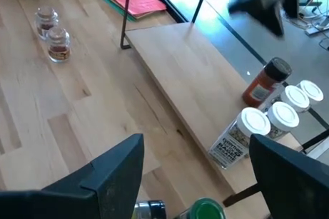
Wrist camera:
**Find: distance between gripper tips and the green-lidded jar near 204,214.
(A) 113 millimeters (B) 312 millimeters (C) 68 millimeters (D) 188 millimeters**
(D)

